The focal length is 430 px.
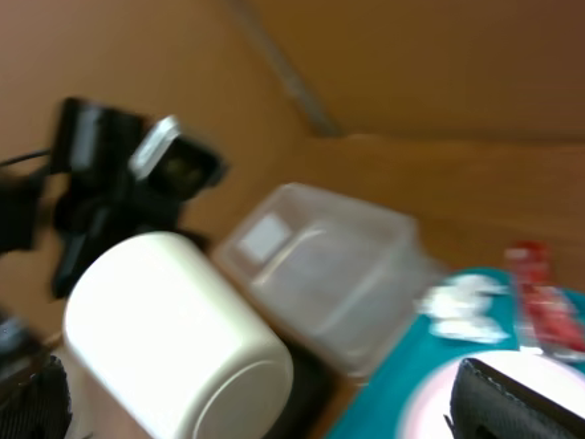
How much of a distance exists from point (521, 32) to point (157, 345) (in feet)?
1.899

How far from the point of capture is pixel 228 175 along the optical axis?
3.476 ft

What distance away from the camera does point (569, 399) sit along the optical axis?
1.272 ft

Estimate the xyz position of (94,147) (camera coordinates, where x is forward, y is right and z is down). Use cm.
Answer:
(29.7, -14.2, -5.1)

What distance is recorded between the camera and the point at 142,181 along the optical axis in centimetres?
26.9

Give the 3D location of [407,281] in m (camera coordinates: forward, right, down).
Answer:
(0.545, 0.141, 0.077)

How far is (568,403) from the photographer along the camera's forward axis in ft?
1.273

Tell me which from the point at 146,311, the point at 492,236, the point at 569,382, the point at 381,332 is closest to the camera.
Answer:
the point at 146,311

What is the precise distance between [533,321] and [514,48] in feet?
1.147

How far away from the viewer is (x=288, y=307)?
698 millimetres

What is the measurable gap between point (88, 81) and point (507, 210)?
0.804m

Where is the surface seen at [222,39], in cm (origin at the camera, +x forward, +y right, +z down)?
(96.9, -16.1, -41.0)

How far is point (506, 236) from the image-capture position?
0.571m

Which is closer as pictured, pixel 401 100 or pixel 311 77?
pixel 401 100

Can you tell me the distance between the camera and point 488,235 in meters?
0.587

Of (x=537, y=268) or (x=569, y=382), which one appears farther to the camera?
(x=537, y=268)

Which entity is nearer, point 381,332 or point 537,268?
point 537,268

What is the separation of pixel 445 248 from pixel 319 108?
0.538 m

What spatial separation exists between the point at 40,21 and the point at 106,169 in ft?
2.289

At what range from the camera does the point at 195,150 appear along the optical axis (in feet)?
0.894

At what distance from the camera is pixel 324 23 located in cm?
78.8

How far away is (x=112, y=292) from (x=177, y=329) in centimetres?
3.6

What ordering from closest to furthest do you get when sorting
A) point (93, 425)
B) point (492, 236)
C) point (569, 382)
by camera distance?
point (569, 382)
point (492, 236)
point (93, 425)
